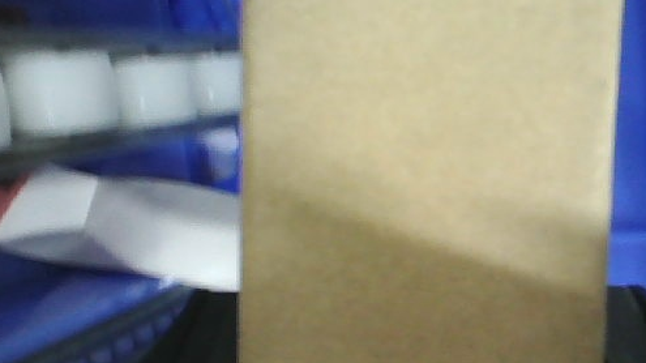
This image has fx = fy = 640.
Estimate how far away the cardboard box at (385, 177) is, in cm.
8.3
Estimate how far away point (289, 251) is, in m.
0.084
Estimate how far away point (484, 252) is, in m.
0.084
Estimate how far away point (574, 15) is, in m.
0.082
